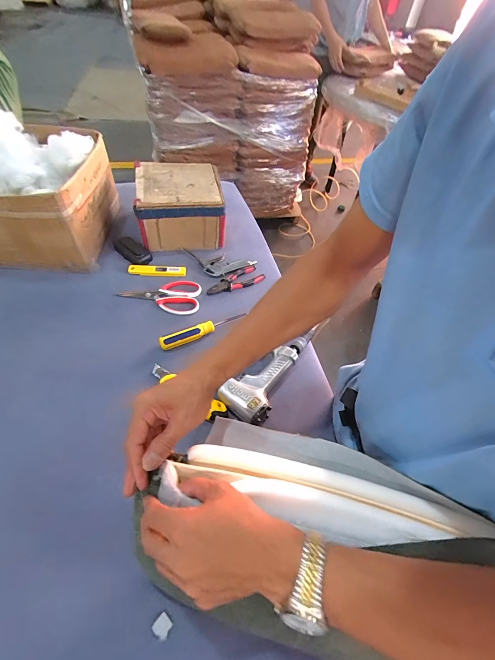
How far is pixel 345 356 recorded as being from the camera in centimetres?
168.6

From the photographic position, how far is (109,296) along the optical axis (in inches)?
27.11

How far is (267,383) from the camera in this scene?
0.557m

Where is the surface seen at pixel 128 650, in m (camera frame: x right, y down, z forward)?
(-0.137, 0.370, 0.349)

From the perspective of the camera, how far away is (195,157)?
1.721 m

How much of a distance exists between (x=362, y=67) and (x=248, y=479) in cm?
237.1

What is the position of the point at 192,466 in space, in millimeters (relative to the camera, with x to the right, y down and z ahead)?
(-60, 148, 328)

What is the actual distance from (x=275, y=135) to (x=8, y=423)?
1789mm

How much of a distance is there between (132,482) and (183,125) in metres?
1.752

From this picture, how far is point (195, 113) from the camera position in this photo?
1.527 meters

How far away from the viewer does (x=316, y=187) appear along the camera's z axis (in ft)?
7.959

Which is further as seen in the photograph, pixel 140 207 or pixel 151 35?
pixel 151 35

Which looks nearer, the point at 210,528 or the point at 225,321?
the point at 210,528

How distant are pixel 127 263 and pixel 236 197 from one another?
1.479ft

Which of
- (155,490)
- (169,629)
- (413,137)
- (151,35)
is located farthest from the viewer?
(151,35)

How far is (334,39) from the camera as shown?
174.8 centimetres

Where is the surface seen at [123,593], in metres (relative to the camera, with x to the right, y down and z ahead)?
(-0.157, 0.336, 0.385)

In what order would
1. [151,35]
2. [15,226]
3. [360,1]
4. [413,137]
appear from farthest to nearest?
[360,1] → [151,35] → [15,226] → [413,137]

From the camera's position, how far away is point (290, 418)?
558 millimetres

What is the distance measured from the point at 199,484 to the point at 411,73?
267.9 centimetres

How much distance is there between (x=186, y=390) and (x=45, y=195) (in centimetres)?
50.5

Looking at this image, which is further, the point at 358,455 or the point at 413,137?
the point at 358,455

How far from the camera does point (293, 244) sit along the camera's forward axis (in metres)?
2.151
